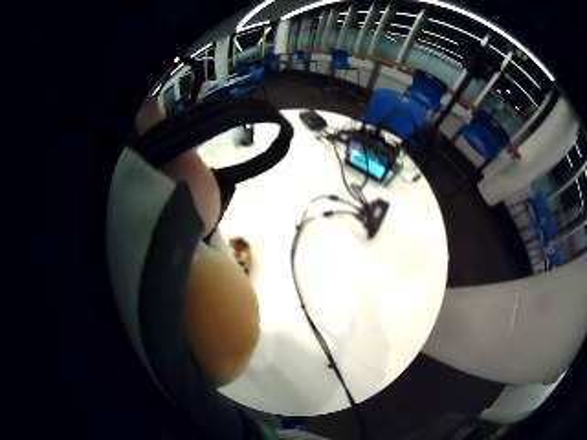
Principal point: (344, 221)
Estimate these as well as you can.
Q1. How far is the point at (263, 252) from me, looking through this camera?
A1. ~26.7cm

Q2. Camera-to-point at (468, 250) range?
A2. ~128.9cm

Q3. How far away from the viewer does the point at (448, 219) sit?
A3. ~135.8cm

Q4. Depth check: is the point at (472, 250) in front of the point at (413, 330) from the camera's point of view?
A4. No

